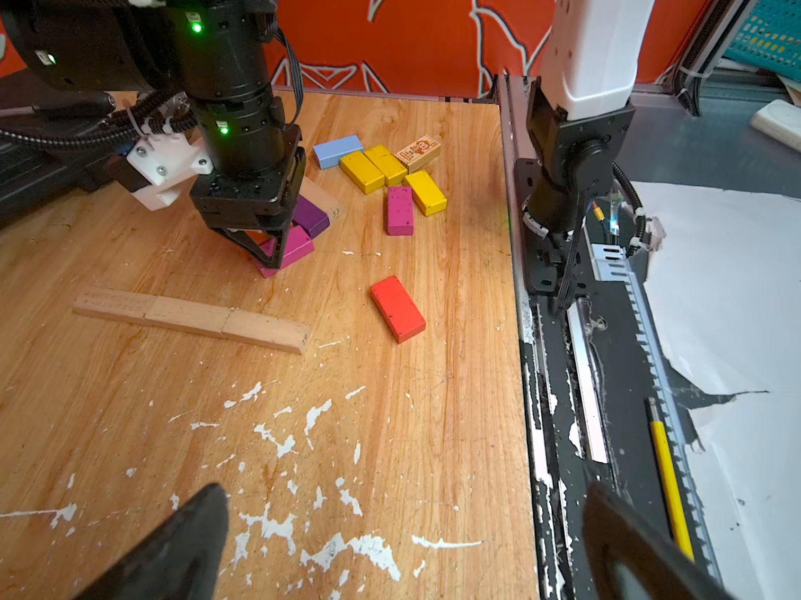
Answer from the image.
What's the distance from my viewpoint to the purple block at (x=401, y=195), in m? Roughly is fine. 0.42 meters
The red block at (x=397, y=307): still ahead of the fingertips after they advance 0.2 meters in the direction they face? yep
Tell the distance of the fingers tips to the light blue block at (x=330, y=151). Give it in m. Roughly is fine. 0.44 meters
